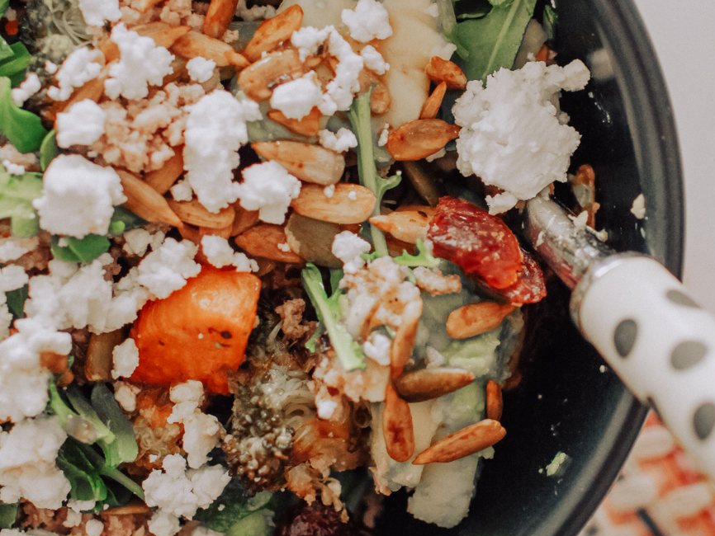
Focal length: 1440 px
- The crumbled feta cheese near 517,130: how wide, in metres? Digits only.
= 0.019
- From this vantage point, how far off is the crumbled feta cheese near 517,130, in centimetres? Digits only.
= 21.4
